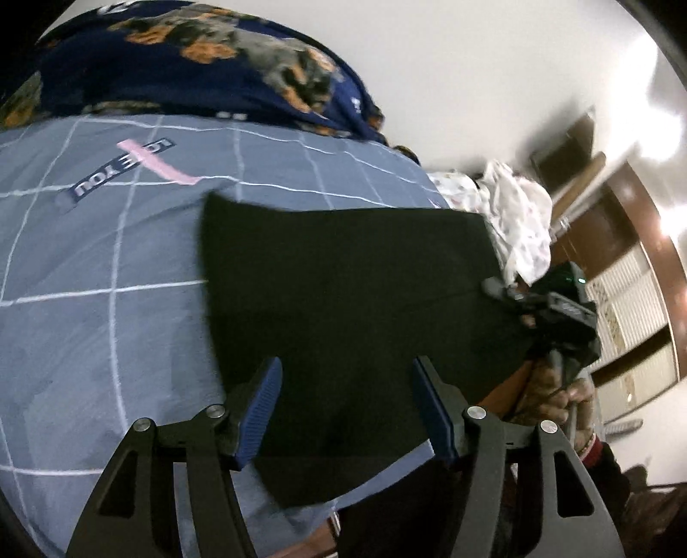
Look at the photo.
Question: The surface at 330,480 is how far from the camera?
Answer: Roughly 6.3in from the viewpoint.

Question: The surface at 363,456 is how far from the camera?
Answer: Roughly 6.9in from the viewpoint.

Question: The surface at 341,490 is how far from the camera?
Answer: Roughly 6.3in from the viewpoint.

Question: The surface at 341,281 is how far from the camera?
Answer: Roughly 9.2in from the viewpoint.

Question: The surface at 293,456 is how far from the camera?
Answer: Roughly 6.3in from the viewpoint.

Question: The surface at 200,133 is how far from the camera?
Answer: Roughly 10.4in from the viewpoint.

